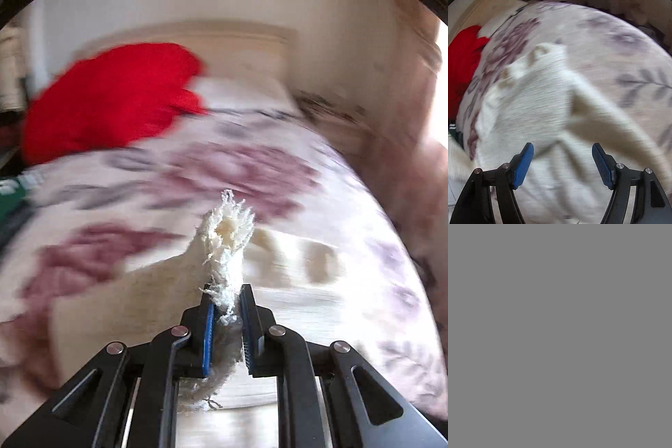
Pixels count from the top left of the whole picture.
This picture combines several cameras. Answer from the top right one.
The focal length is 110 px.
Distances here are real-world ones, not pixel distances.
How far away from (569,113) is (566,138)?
0.042 metres

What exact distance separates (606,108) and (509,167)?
0.145 meters

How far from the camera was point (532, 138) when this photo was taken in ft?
0.618

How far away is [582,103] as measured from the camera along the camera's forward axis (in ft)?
0.544

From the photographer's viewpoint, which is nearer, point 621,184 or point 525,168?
point 621,184

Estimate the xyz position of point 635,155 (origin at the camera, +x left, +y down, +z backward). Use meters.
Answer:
(-0.115, 0.065, -0.119)

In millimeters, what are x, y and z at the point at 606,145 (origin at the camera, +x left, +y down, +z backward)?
(-72, 51, -145)

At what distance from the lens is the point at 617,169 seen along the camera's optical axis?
62mm

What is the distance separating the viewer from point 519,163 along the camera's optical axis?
0.074m

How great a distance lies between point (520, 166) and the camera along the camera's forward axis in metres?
0.073

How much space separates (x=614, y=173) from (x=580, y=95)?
0.130 metres

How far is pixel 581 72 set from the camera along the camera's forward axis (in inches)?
9.38

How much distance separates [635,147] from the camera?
12.1 centimetres

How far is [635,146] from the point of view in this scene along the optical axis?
4.78 inches

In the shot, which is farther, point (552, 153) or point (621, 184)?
point (552, 153)

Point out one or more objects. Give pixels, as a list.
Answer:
- bed [641, 60]
- sweater [535, 103]
